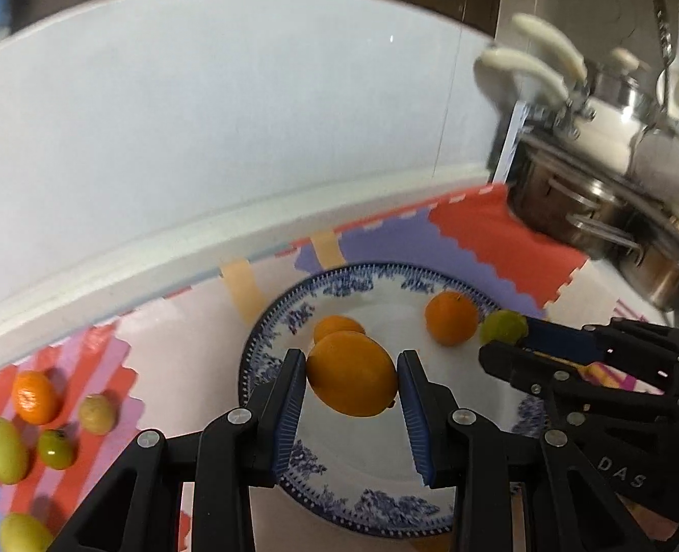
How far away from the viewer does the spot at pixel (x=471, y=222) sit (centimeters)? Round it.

37 cm

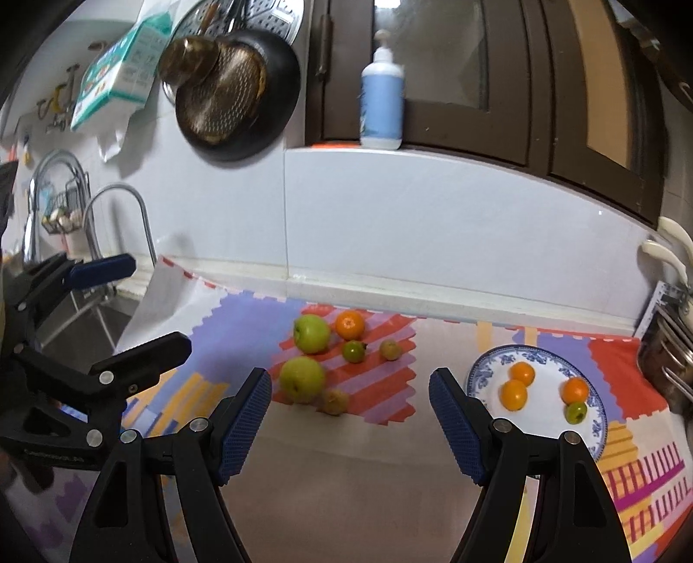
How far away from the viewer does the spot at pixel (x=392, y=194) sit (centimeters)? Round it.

34 cm

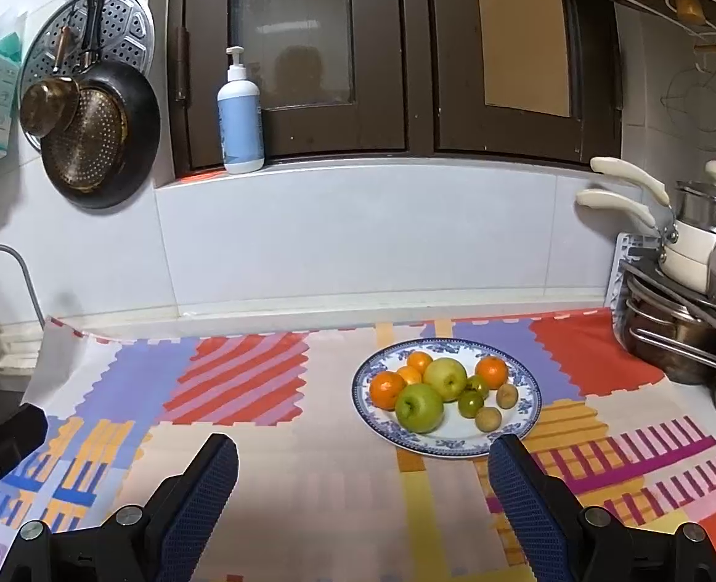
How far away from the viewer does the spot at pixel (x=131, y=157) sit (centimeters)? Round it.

43 cm

